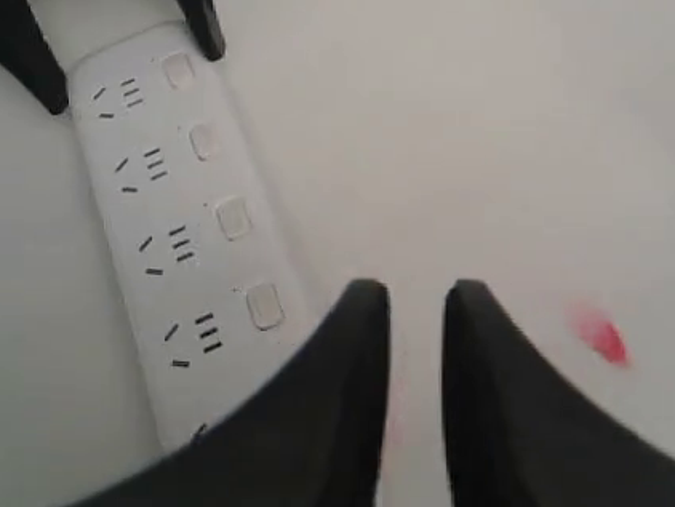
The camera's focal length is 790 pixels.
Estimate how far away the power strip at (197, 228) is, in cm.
33.9
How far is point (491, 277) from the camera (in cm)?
35.1
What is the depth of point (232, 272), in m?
0.33
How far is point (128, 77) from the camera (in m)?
0.38
